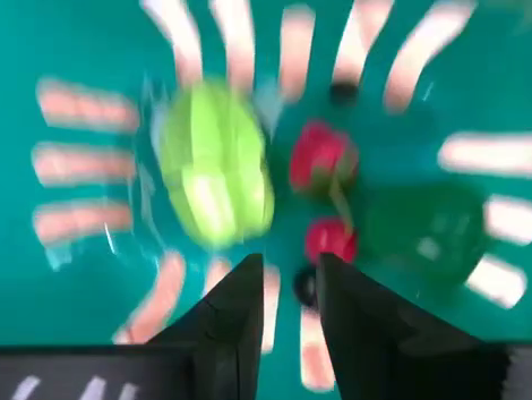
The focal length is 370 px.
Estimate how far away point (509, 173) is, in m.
0.152
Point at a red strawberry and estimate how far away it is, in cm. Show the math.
Position in the image: (324, 160)
Edges: (292, 156), (358, 156)
Span in the image = 358 - 292 = 66 px
True span ≈ 2.9 cm
Distance from the camera = focal length * true span / span in the image = 370 * 2.9 / 66 = 16.3 cm
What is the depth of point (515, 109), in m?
0.138
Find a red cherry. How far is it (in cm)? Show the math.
Position in the image: (328, 237)
Edges: (306, 240), (357, 240)
Span in the image = 357 - 306 = 51 px
True span ≈ 2.5 cm
Distance from the camera = focal length * true span / span in the image = 370 * 2.5 / 51 = 18.1 cm
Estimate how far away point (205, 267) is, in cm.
19.8
